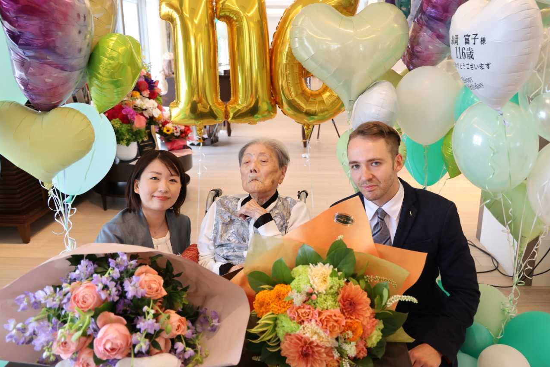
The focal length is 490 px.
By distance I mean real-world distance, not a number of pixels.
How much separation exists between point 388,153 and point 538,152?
60 cm

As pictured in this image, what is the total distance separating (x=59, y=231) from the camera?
4.02m

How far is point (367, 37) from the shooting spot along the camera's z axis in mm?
1627

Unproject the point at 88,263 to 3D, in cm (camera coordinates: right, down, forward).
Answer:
(-34, 15, 91)

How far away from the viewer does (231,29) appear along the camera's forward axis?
182cm

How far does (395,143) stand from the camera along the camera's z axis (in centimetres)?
147

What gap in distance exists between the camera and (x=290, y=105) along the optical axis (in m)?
1.88

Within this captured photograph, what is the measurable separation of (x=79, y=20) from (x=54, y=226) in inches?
124

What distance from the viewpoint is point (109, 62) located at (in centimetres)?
151

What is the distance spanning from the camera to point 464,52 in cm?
142

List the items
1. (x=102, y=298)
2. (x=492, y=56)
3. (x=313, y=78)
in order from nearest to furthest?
(x=102, y=298) → (x=492, y=56) → (x=313, y=78)

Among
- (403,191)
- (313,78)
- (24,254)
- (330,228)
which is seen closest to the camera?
(330,228)

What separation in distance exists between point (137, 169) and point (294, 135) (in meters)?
6.43

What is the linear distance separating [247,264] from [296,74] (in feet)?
3.17

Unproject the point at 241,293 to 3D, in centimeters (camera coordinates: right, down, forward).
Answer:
(-7, 23, 102)

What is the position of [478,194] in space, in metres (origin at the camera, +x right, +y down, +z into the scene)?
(2.04, 0.11, 4.82)

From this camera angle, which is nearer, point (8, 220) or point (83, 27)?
point (83, 27)

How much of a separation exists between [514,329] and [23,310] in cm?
174

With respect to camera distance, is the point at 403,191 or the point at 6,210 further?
the point at 6,210

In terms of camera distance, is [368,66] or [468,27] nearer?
[468,27]

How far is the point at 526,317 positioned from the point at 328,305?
4.23 feet

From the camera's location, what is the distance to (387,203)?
1.57 metres

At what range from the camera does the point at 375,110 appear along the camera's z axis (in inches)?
64.6
